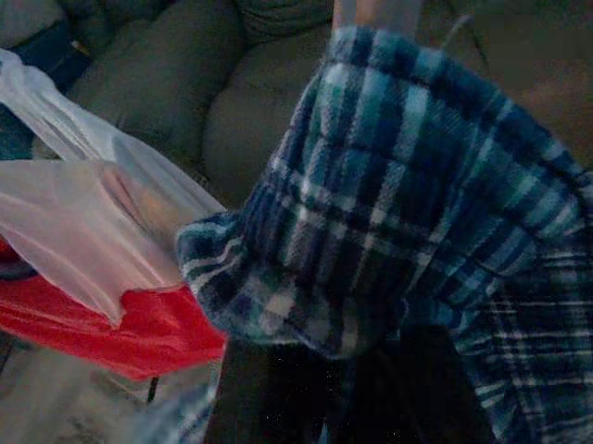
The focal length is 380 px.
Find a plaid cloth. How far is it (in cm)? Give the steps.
Location: (390, 203)
Edge pixels: (385, 340), (488, 82)
Apparent size = √((488 - 385)² + (340 - 82)²) = 278 px
Actual size ≈ 4.8 cm
Depth = focal length · actual size / apparent size = 380 · 4.8 / 278 = 6.6 cm
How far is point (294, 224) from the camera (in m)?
0.063
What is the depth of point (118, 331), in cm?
45.0
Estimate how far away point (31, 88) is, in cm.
41.8
